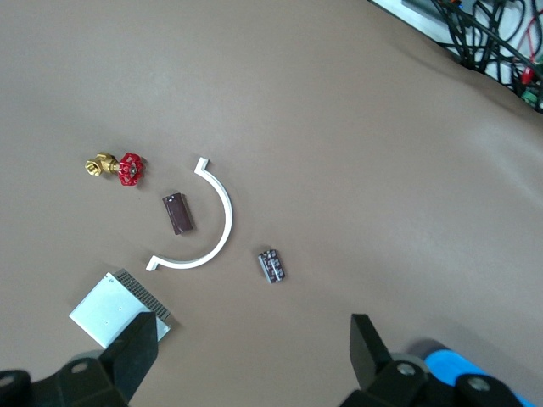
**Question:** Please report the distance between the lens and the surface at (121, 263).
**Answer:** 539 mm.

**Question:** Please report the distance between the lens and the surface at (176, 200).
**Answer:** 508 mm.

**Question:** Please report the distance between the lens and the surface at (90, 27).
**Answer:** 506 mm.

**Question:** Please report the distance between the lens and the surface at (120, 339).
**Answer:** 124 mm.

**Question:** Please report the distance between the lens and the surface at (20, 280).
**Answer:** 544 mm.

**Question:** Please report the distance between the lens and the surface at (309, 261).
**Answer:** 533 mm.

